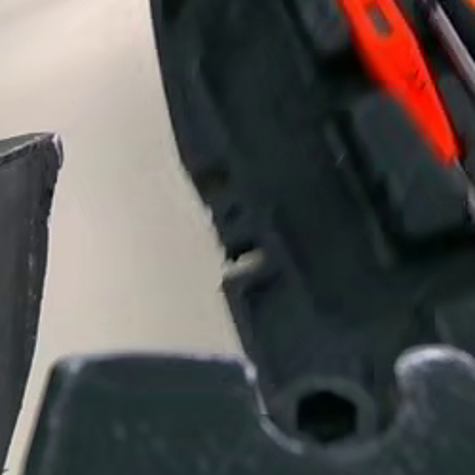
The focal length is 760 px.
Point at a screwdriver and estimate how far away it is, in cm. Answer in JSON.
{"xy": [386, 44], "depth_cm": 25.2}
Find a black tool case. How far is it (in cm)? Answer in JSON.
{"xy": [360, 265], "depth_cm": 21.6}
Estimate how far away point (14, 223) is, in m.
0.082
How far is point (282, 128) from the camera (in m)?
0.248
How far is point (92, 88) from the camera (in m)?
0.277
